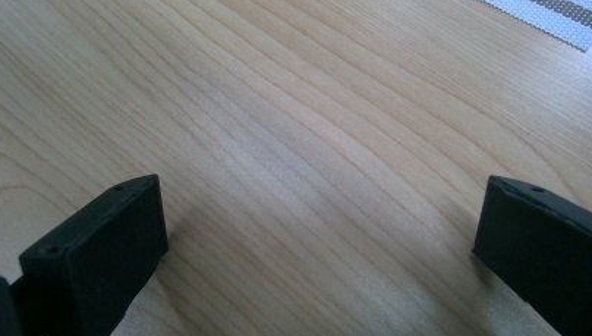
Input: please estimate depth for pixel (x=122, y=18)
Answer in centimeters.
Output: Looks like 14.1 cm.
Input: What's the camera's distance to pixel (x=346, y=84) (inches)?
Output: Roughly 5.0 in from the viewpoint.
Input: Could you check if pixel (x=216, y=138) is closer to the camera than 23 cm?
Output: yes
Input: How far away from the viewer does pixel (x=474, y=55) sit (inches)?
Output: 5.3 in from the camera.
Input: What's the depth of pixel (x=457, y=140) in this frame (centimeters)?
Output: It's roughly 11.5 cm from the lens.
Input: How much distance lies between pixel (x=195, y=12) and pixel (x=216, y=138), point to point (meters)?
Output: Somewhere around 0.069 m.
